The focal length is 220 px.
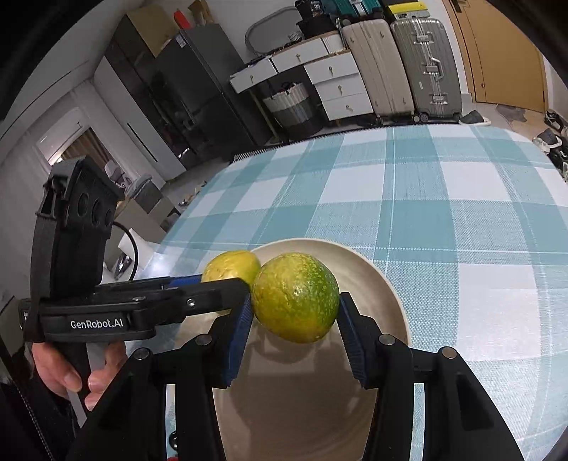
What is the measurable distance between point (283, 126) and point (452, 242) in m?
1.798

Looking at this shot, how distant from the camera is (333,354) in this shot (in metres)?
0.142

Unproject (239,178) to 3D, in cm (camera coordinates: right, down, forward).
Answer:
(-11.4, -13.7, 42.5)

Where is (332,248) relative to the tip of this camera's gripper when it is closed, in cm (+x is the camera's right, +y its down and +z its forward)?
(3.0, -3.4, 4.6)

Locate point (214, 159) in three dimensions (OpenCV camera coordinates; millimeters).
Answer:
(-981, -1057, 2407)

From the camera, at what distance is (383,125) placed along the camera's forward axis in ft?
4.222

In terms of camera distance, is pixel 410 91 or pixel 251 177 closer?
pixel 251 177

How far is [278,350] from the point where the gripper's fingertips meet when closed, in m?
0.059

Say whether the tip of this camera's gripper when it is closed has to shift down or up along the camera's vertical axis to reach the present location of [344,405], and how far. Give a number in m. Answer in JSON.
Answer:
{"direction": "down", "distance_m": 0.070}

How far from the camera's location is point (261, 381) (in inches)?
5.85

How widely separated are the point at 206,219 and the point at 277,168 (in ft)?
0.523

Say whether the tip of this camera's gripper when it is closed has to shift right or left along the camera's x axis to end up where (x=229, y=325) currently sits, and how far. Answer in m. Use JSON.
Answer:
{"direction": "left", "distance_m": 0.029}

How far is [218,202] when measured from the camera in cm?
39.8

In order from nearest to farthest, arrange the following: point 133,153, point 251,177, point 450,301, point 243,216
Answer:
1. point 450,301
2. point 243,216
3. point 251,177
4. point 133,153

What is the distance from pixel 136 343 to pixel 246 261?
0.876 ft

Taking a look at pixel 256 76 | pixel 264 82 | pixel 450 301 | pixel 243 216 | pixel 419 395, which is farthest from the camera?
pixel 264 82

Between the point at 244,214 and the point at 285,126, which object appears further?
the point at 285,126

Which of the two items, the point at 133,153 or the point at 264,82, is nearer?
the point at 264,82

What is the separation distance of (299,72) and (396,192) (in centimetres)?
174.9

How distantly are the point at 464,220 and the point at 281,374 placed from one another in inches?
8.30

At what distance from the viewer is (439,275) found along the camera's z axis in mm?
144

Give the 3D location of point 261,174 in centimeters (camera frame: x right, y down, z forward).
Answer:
(-6.2, -13.2, 39.1)

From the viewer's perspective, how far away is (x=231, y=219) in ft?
1.083

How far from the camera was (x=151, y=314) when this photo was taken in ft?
0.280

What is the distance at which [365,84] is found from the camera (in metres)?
1.106

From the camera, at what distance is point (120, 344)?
104mm

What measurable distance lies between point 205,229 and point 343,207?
238 mm
